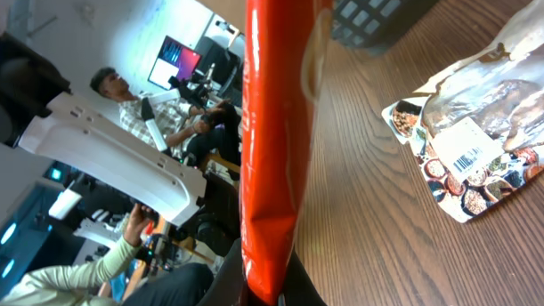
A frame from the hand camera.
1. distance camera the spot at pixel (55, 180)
~3489 mm
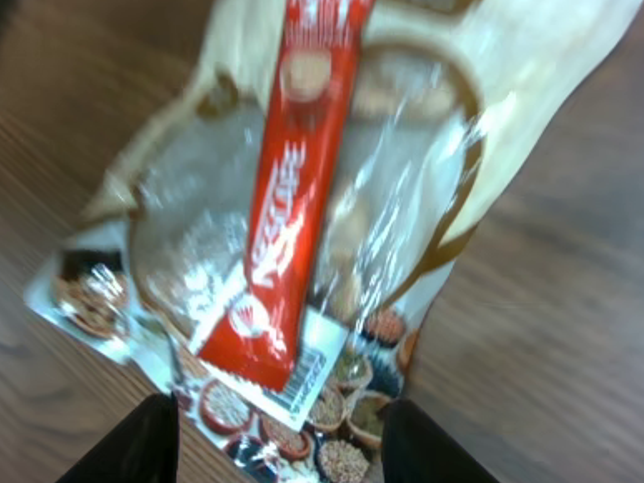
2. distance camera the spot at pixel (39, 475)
~253 mm
